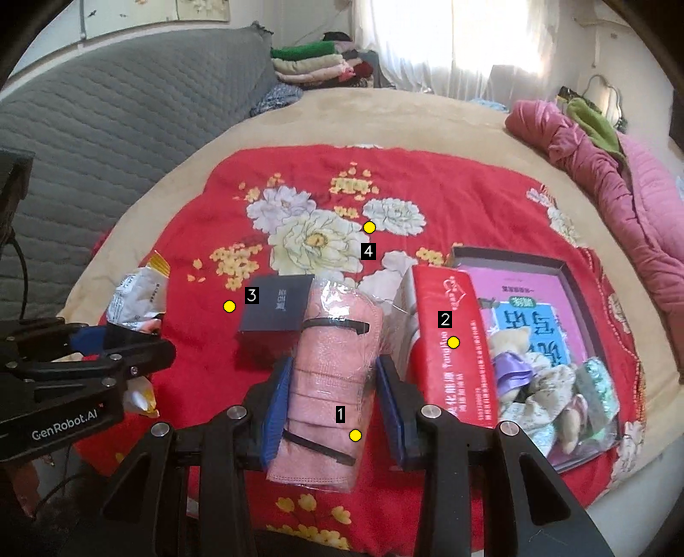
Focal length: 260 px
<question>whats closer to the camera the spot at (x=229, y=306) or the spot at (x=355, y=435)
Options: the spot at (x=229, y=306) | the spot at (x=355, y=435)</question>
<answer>the spot at (x=355, y=435)</answer>
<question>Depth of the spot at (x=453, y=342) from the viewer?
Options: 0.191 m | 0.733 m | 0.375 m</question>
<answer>0.191 m</answer>
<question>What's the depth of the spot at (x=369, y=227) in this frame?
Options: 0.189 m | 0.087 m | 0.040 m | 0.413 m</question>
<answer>0.413 m</answer>
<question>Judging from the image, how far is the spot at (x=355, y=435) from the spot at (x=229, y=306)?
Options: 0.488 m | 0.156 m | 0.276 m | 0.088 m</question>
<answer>0.276 m</answer>
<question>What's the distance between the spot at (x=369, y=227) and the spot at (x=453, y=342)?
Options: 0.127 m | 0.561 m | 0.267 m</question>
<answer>0.267 m</answer>
